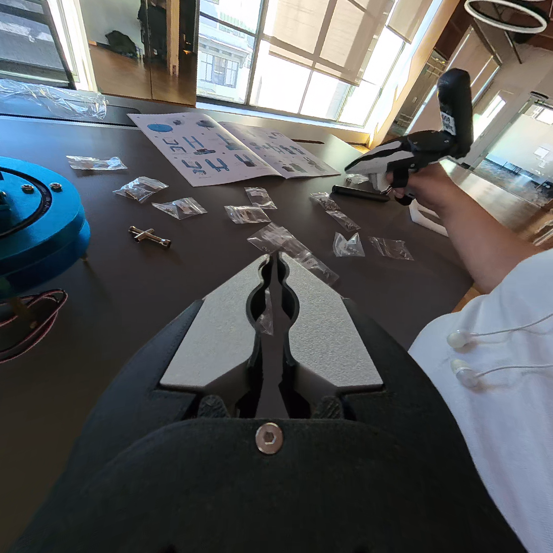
* **depth to the spot at pixel (414, 240):** 46.4 centimetres
* **the spot at pixel (150, 134) depth:** 44.0 centimetres
* **the spot at pixel (93, 434) depth estimate:** 5.5 centimetres
* **the spot at pixel (93, 434)–the spot at pixel (150, 134) distance:** 53.0 centimetres
* **camera depth of the spot at pixel (2, 350):** 15.5 centimetres
* **estimated depth of the spot at pixel (14, 340):** 16.1 centimetres
* **the spot at pixel (158, 297) z distance from camera:** 21.6 centimetres
* **the spot at pixel (111, 334) → the spot at pixel (14, 340) length:** 5.6 centimetres
